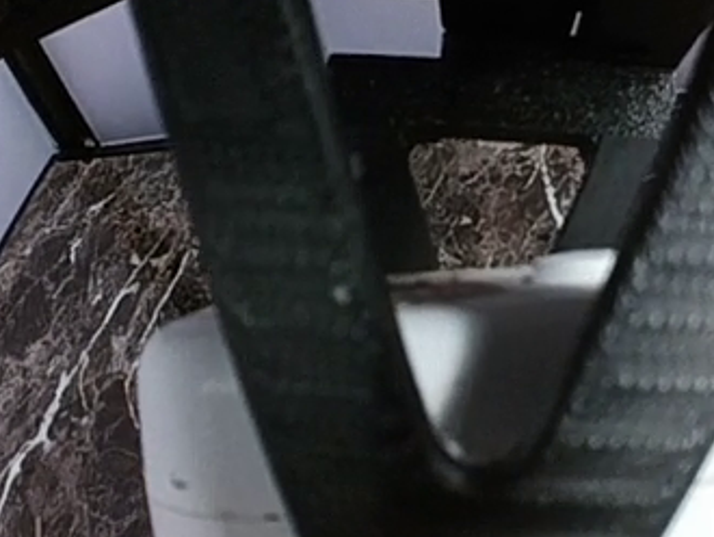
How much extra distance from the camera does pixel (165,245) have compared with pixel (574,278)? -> roughly 50.4 centimetres
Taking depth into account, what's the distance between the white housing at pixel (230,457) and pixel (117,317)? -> roughly 50.0 centimetres
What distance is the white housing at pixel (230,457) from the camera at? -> roughly 5.6 centimetres
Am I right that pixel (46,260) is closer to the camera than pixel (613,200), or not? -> no
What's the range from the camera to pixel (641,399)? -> roughly 3.9 centimetres
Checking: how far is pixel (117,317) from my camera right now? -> roughly 52.8 centimetres
